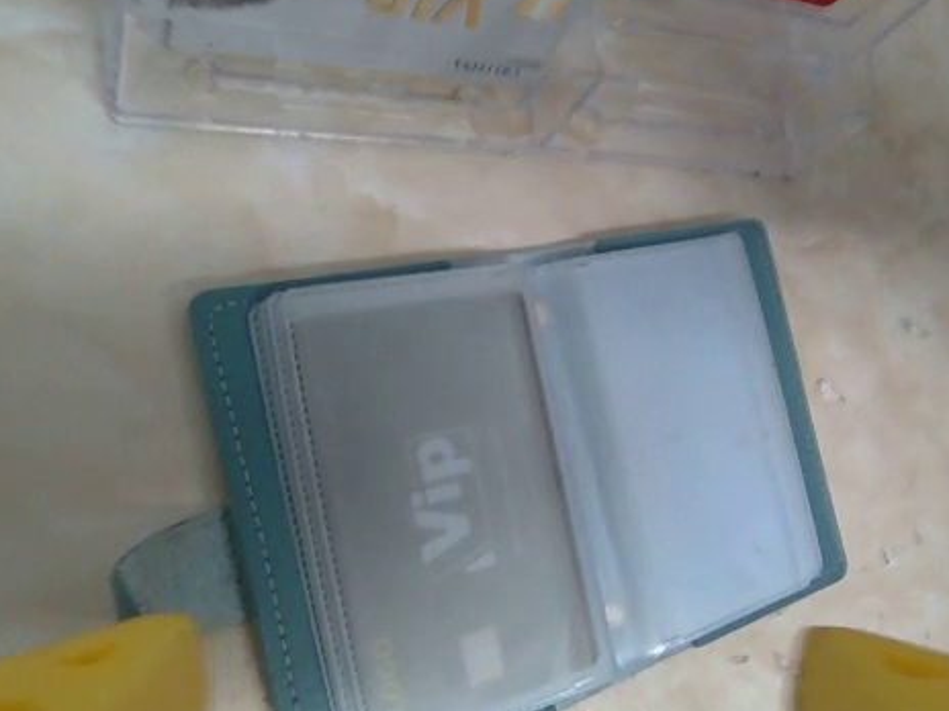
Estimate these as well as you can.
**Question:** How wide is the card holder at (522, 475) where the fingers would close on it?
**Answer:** 3.8 inches

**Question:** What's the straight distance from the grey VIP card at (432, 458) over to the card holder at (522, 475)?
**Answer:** 0.8 inches

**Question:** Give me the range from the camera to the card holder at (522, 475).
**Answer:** 6.9 inches

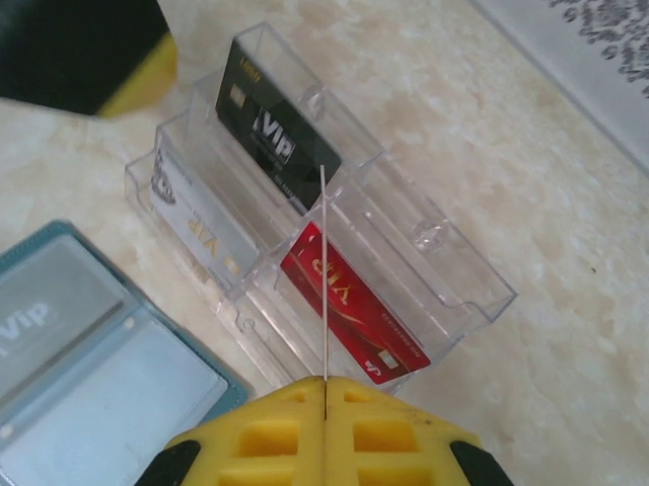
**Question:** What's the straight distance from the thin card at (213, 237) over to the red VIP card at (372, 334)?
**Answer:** 4.2 inches

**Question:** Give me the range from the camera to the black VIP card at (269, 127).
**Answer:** 8.7 inches

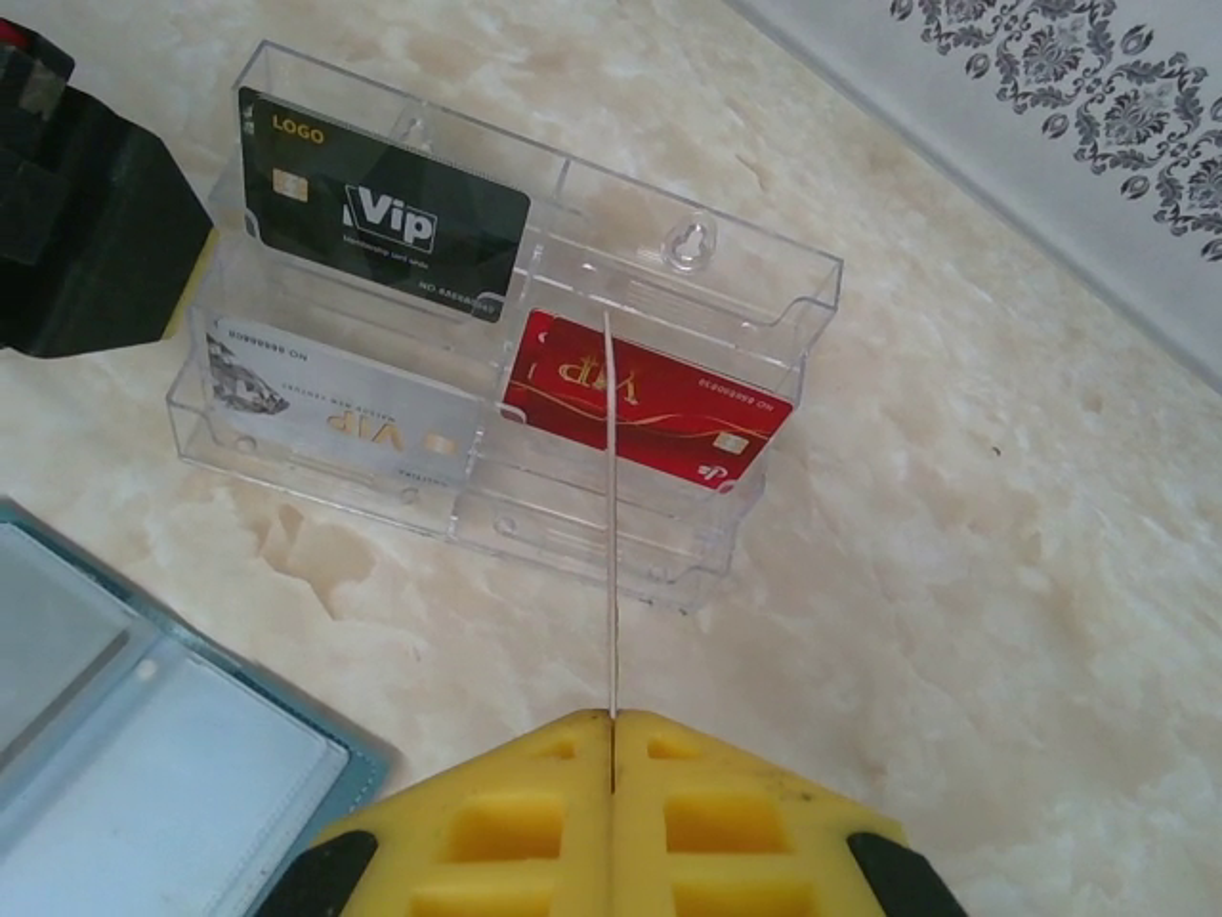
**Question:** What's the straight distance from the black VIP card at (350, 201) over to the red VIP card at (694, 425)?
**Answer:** 5.2 inches

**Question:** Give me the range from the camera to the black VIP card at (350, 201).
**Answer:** 9.2 inches

